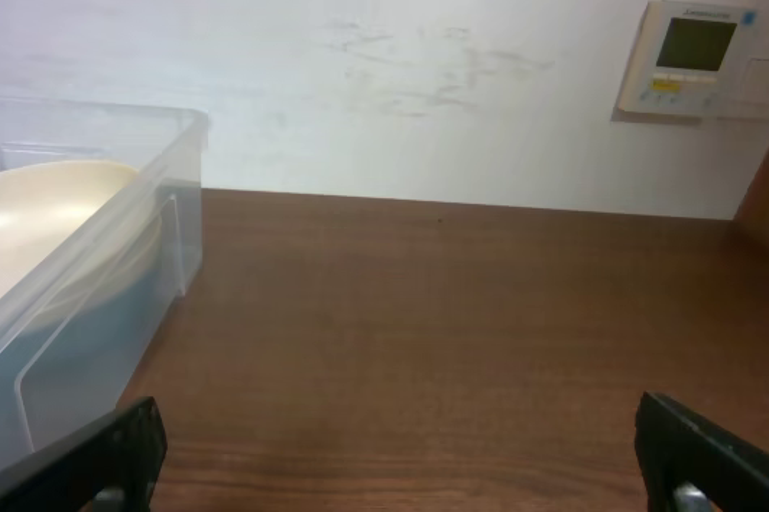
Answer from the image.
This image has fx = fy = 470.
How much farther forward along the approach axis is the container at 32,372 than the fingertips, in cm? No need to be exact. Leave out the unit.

8

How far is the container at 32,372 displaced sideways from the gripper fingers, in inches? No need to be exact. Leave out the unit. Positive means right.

-6

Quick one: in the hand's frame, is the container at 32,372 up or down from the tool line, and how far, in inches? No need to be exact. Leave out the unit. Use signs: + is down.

2

